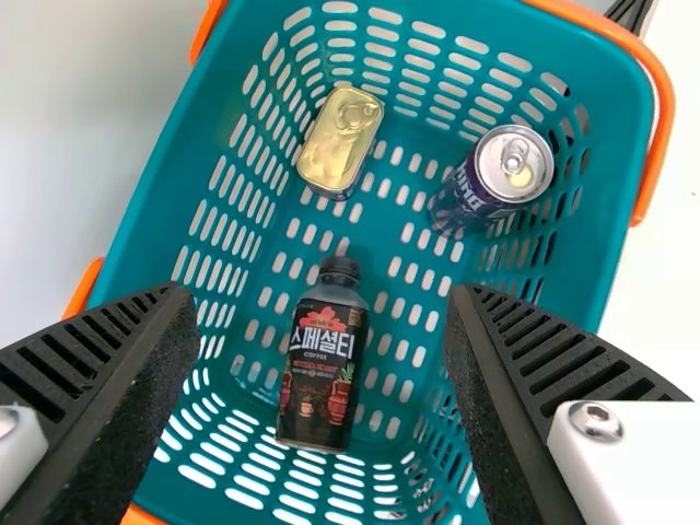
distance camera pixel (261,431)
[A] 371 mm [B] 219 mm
[A]

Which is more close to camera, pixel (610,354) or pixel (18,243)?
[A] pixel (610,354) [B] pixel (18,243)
[A]

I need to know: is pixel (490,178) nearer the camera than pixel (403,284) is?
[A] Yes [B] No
[A]

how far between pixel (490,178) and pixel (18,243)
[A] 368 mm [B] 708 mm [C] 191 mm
[A]

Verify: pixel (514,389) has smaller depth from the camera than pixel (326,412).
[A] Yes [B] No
[A]

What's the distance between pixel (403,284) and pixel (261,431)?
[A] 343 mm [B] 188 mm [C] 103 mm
[B]

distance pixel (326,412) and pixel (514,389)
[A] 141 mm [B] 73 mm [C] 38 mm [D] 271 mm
[D]

